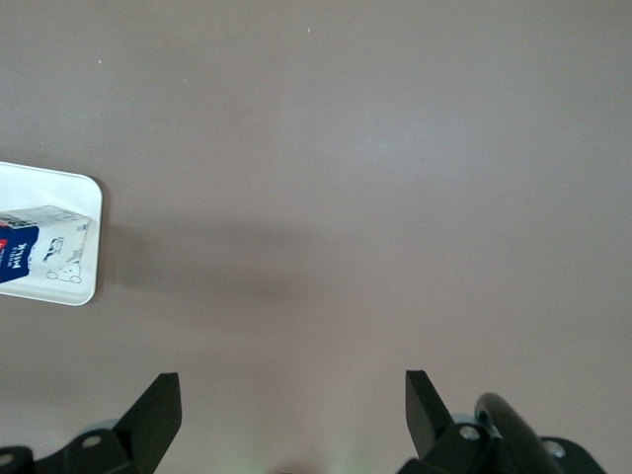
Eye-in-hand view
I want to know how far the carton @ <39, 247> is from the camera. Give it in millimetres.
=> Depth: 531 mm.
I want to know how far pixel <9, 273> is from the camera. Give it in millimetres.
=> Close to 495 mm.
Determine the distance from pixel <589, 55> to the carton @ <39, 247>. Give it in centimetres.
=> Roughly 84.8 cm in a straight line.
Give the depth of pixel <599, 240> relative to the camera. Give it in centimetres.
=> Roughly 61.2 cm.
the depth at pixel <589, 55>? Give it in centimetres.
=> That's 56.8 cm.
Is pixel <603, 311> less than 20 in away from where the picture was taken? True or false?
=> false
